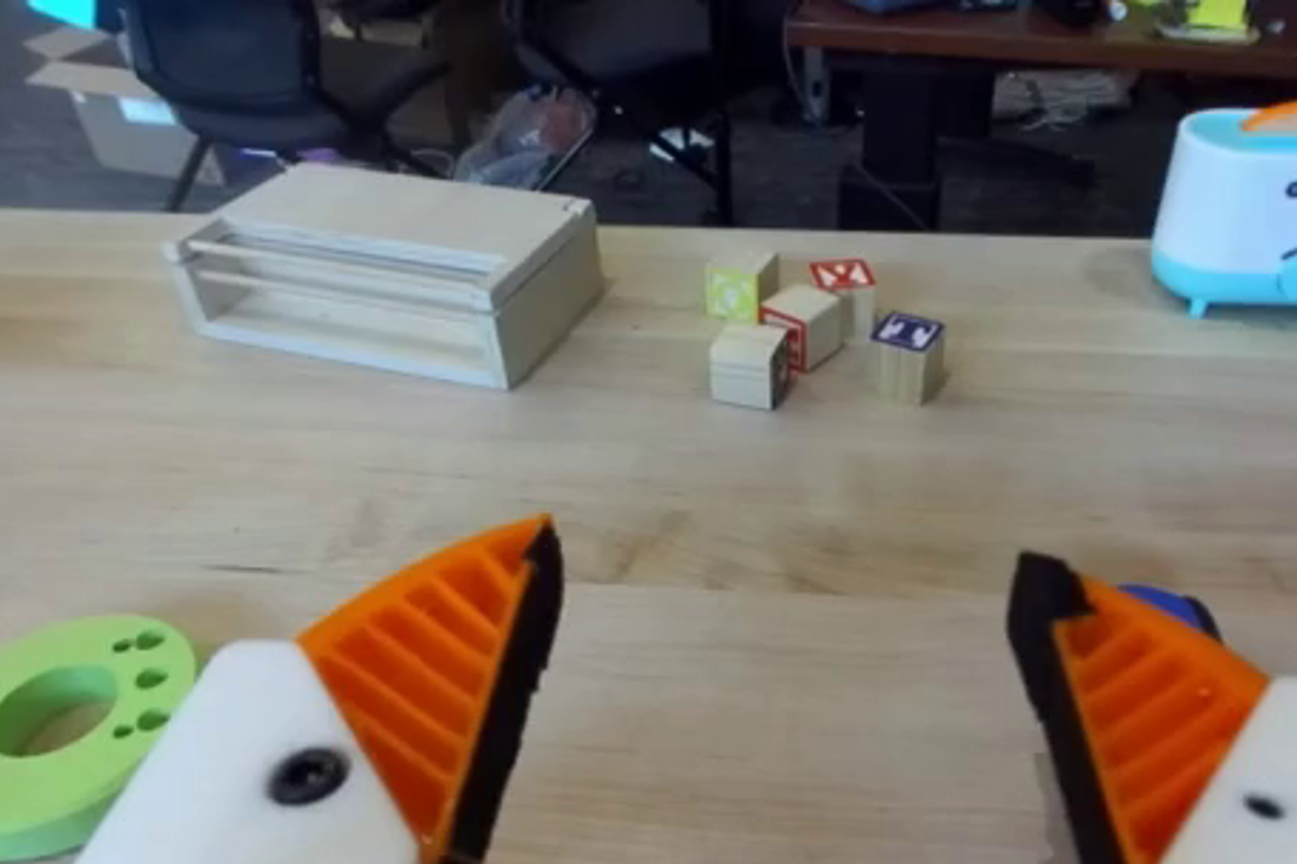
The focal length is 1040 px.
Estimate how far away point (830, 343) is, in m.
0.524
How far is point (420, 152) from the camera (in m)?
2.643
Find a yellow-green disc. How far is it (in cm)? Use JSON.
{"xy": [27, 734], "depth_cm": 34.4}
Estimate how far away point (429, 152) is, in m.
2.660
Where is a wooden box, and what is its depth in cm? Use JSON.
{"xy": [389, 272], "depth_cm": 52.3}
